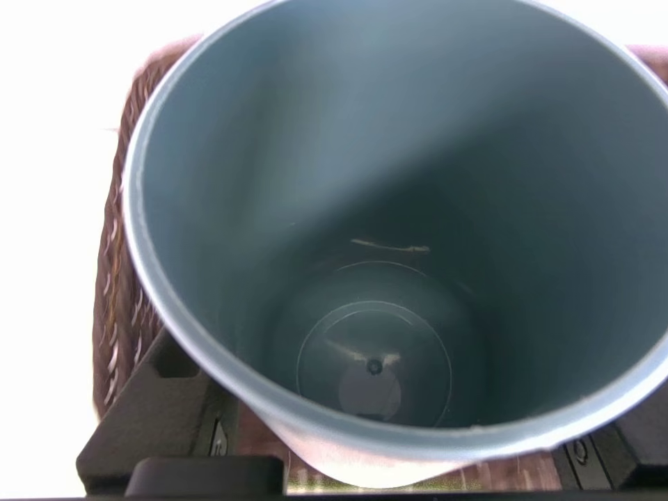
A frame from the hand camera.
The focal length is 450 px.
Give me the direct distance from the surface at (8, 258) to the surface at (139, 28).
198 mm
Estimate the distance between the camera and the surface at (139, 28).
352 mm
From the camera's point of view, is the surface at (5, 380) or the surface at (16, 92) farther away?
The surface at (16, 92)
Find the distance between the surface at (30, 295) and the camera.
305 mm
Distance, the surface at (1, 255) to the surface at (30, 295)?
38 mm
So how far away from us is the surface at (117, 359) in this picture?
190 mm
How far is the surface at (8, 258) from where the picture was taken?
313 mm
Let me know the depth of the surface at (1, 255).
313 mm
